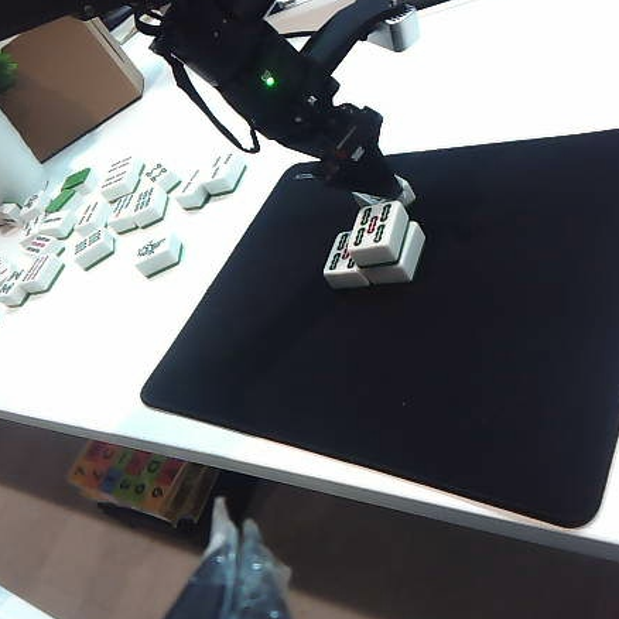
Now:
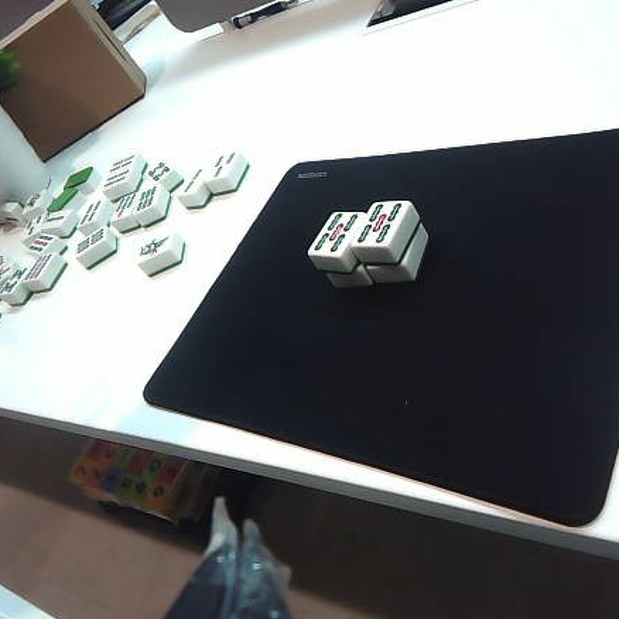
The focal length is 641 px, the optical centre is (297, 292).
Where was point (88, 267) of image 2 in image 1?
[85, 268]
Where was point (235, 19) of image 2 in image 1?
hidden
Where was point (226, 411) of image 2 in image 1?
[223, 412]
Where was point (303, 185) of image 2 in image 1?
[300, 186]
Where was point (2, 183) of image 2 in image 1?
out of view
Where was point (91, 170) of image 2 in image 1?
[88, 171]
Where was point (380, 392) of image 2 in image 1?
[377, 392]
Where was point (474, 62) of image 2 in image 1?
[471, 63]
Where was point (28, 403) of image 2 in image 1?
[25, 404]
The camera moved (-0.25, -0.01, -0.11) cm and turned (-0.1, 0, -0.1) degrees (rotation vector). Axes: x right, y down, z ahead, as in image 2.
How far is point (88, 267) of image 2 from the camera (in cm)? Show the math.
Same point in image 1: (85, 268)
Lens distortion: small
With the camera's turn undone = (85, 268) rotated by (0.1, 0, 0.1) degrees = (85, 267)
Disparity in x = 85 - 88 = -3 px, too small to triangulate
Estimated depth ≈ 76.1 cm
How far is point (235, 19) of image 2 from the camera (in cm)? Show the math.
Same point in image 1: hidden, so can't triangulate
Estimated depth ≈ 106.8 cm
